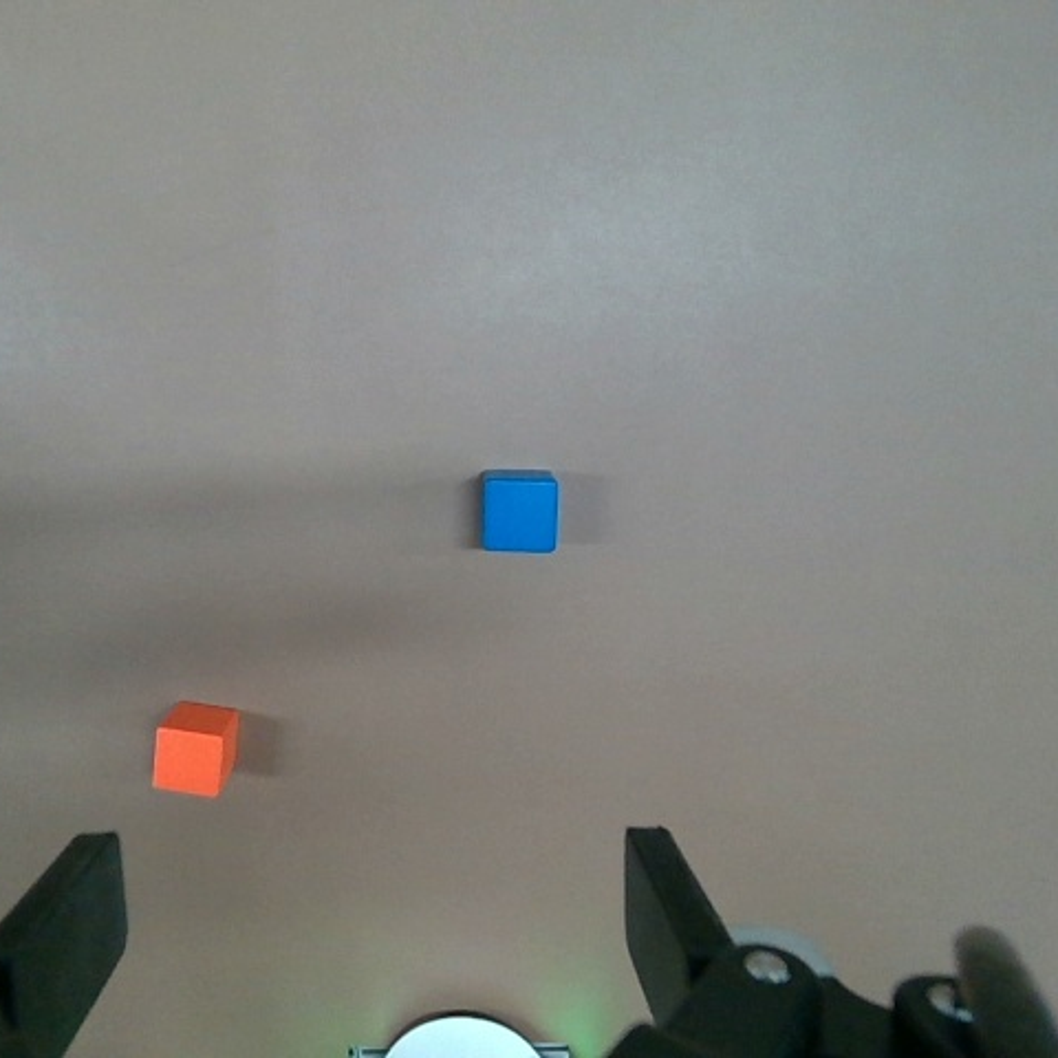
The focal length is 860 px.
### I'm about to grab the orange-red cube. How wide is it? (in inches)
2.2

### Width of the blue block please. (in inches)
2.0

### What is the distance between the camera and the orange-red cube? (in inches)
24.4

